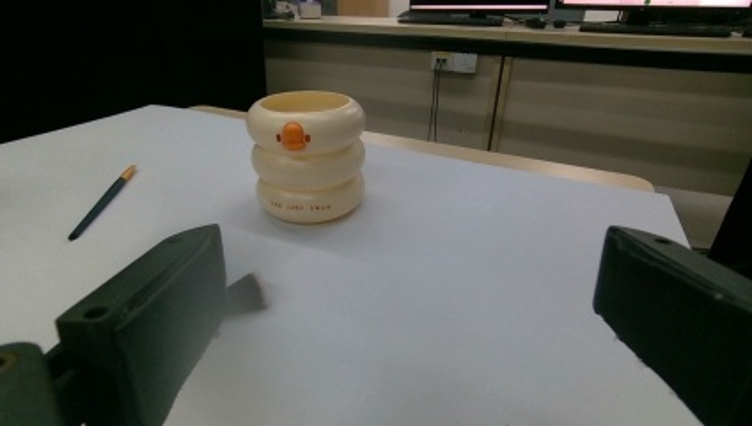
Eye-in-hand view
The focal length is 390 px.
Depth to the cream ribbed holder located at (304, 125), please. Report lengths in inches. 11.7
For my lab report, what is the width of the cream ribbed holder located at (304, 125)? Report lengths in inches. 3.8
